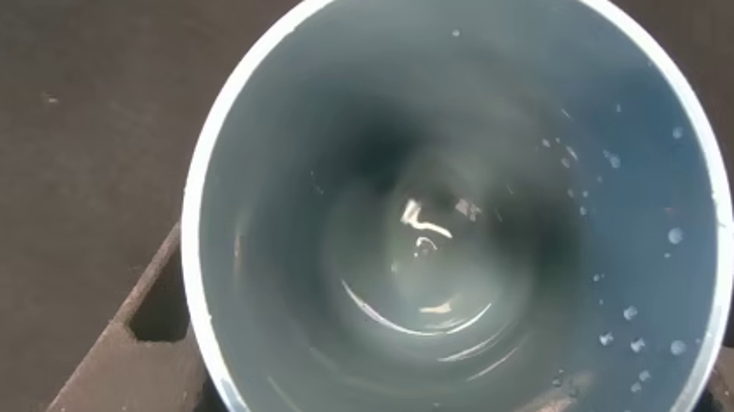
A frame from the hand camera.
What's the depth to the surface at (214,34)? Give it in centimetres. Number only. 17.8
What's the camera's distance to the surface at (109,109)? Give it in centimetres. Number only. 17.3
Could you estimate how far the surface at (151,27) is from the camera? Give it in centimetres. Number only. 17.6
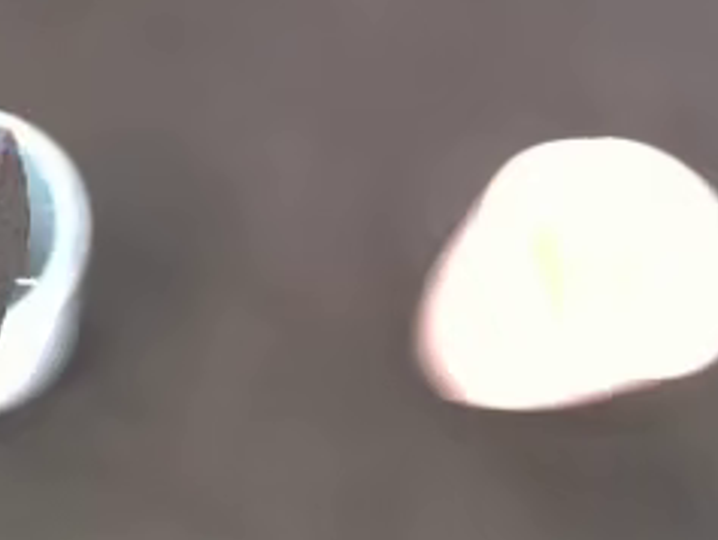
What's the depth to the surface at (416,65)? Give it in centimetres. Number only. 44.6
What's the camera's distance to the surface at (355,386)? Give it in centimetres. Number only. 38.5
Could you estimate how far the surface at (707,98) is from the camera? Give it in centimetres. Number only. 49.1
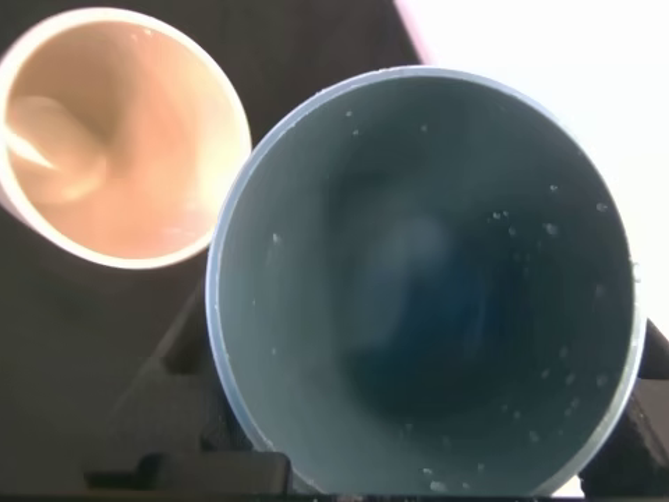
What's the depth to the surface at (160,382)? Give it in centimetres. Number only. 8.0
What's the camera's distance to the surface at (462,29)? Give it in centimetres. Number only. 41.0
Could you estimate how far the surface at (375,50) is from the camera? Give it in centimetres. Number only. 37.5
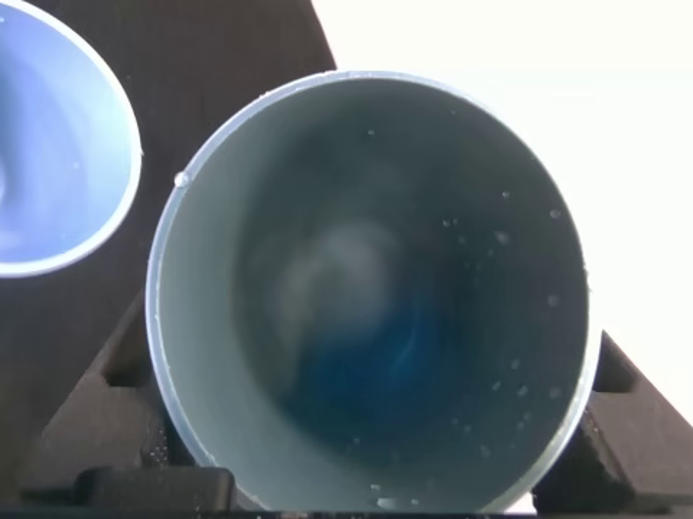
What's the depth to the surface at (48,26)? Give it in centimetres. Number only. 12.9
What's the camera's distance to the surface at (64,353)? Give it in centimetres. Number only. 22.7
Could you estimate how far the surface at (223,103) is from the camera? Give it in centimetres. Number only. 29.9
